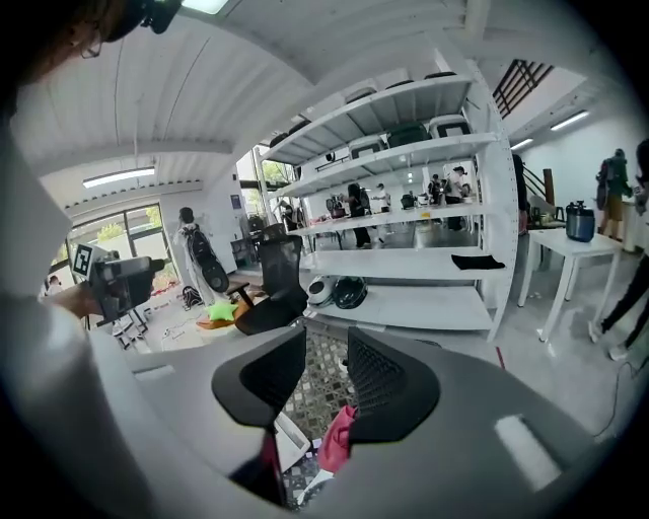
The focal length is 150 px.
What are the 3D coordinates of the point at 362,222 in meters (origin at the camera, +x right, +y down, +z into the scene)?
(0.253, -0.223, 1.044)

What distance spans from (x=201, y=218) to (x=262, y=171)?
310.1 centimetres

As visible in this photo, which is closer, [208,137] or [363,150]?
[363,150]

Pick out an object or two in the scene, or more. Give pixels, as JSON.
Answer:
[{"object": "cloth", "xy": [340, 436]}]

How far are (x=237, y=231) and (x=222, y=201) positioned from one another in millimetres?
991

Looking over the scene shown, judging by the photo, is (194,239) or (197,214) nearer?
(194,239)

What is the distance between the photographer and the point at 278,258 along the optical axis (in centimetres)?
134.7

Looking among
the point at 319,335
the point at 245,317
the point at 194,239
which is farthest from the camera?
the point at 194,239

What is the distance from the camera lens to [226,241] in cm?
371.7

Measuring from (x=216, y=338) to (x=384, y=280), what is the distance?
1.93 meters

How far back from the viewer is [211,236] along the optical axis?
11.055ft

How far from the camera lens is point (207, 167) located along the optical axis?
105.16 inches

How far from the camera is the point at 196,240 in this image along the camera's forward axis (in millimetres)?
1590

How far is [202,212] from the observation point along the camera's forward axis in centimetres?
323.5

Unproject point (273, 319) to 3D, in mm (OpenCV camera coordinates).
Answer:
(-404, 499, 1072)

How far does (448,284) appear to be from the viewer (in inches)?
52.55

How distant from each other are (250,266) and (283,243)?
3.14 meters

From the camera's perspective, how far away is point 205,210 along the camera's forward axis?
3.31 metres
